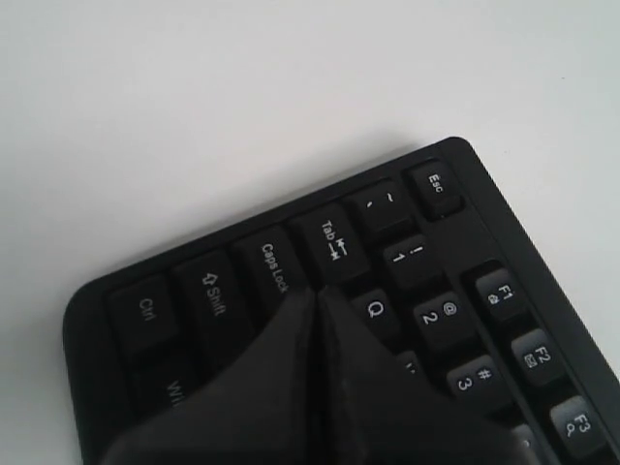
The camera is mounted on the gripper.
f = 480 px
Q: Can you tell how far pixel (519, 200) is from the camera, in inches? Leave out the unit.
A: 7.0
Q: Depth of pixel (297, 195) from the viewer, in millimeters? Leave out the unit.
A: 172
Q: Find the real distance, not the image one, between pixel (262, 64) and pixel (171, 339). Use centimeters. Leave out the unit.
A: 11.3
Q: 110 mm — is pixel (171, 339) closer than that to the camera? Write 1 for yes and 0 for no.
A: 0
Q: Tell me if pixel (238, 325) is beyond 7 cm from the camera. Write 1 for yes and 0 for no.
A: 1
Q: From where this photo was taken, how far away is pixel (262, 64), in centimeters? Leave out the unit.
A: 19.2
